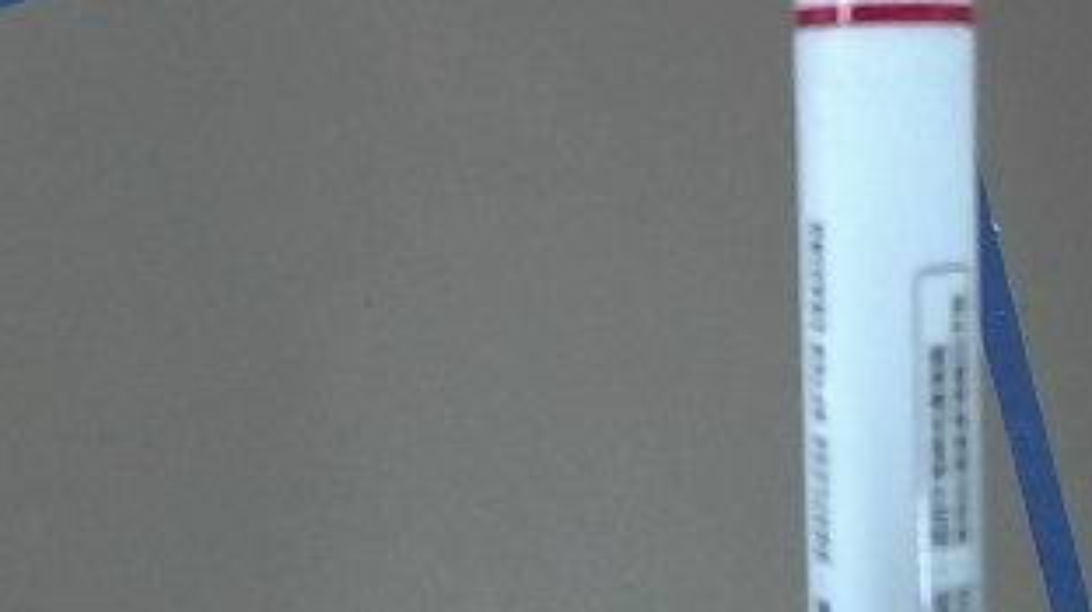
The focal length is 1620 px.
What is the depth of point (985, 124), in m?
0.41
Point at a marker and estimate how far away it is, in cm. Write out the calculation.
Location: (887, 1)
Edge pixels: (806, 453), (978, 449)
Size in the image = √((978 − 806)² + (453 − 449)²) = 172 px
Physical size ≈ 1.3 cm
Distance = focal length × physical size / size in the image = 1620 × 1.3 / 172 = 12.2 cm
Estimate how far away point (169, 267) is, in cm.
47.1
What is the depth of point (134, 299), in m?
0.48
